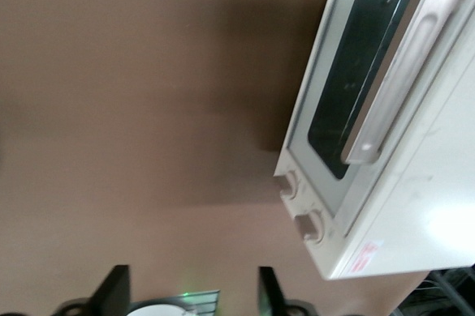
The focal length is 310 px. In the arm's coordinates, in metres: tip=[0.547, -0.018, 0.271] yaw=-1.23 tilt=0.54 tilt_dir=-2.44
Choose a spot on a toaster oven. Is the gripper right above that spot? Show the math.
Toaster oven: pixel (398, 134)
Going straight down, the gripper lands at: (161, 81)
Offset right in the picture ≈ 0.168 m
Offset up in the picture ≈ 0.011 m (measured in the arm's xy plane; from this camera angle, the point appears below the landing spot)
Picture right, in the arm's axes = (cos(yaw), sin(yaw)) = (cos(-1.23), sin(-1.23)) = (0.334, -0.942)
Picture up, in the arm's axes = (-sin(yaw), cos(yaw)) = (0.942, 0.334)
Move = offset right × picture right + offset up × picture up = 0.168 × (0.334, -0.942) + 0.011 × (0.942, 0.334) = (0.066, -0.155) m
New position = tip + move = (0.547, -0.018) + (0.066, -0.155) = (0.613, -0.173) m
Length of the move = √(0.066² + (-0.155)²) = 0.168 m
Lined up (within 0.02 m)? 0.168 ≥ 0.02, so no
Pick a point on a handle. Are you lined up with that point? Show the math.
Handle: pixel (398, 74)
Going straight down, the gripper lands at: (161, 81)
Offset right in the picture ≈ 0.159 m
Offset up in the picture ≈ 0.056 m
Picture right, in the arm's axes = (cos(yaw), sin(yaw)) = (cos(-1.23), sin(-1.23)) = (0.334, -0.942)
Picture up, in the arm's axes = (-sin(yaw), cos(yaw)) = (0.942, 0.334)
Move = offset right × picture right + offset up × picture up = 0.159 × (0.334, -0.942) + 0.056 × (0.942, 0.334) = (0.106, -0.131) m
New position = tip + move = (0.547, -0.018) + (0.106, -0.131) = (0.653, -0.149) m
Length of the move = √(0.106² + (-0.131)²) = 0.169 m
Lined up (within 0.02 m)? 0.169 ≥ 0.02, so no
